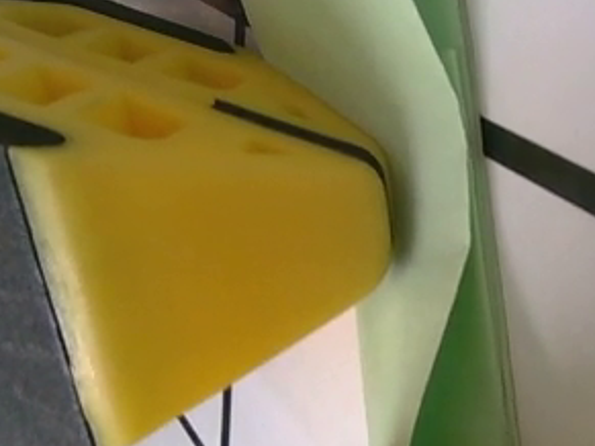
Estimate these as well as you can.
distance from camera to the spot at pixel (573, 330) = 7.8 centimeters.
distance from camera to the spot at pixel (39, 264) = 8.2 centimeters.
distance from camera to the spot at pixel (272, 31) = 11.3 centimeters.
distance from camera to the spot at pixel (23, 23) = 11.4 centimeters.
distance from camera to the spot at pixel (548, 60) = 7.5 centimeters.
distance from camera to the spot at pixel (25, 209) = 8.0 centimeters.
